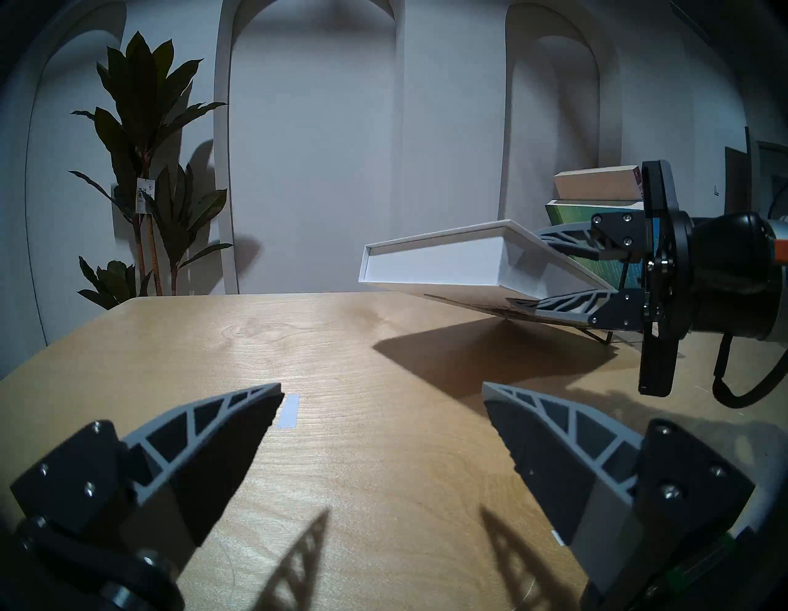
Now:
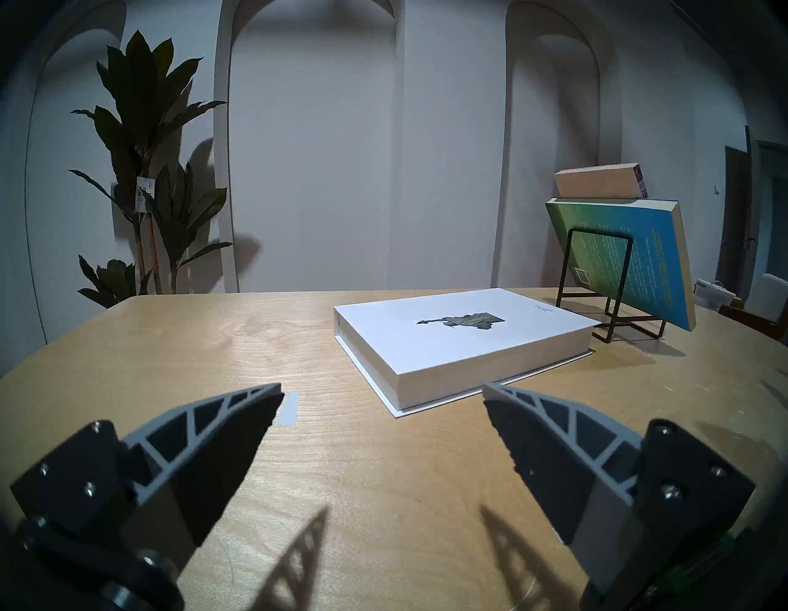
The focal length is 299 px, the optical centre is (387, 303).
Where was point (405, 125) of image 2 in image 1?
[405, 127]
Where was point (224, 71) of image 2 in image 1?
[225, 73]
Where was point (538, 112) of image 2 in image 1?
[538, 114]
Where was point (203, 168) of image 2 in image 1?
[204, 169]
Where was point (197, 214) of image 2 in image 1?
[197, 216]
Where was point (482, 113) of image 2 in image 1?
[482, 115]
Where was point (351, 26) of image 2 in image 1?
[351, 27]
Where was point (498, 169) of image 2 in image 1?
[498, 171]
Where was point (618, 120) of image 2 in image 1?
[618, 122]
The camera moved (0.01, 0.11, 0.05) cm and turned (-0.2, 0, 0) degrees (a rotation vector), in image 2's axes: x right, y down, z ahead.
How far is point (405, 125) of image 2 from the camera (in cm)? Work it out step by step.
Match in image 1: (405, 127)
Lens distortion: small
With the camera's turn undone = (405, 127) rotated by (0.2, 0, 0) degrees = (405, 126)
Shift in y = 126 − 125 = 1 px, too small to triangulate
Depth by eye ≈ 126.4 cm
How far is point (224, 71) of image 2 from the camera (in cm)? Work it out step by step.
Match in image 1: (225, 73)
Lens distortion: too large to triangulate
Depth by eye ≈ 114.3 cm
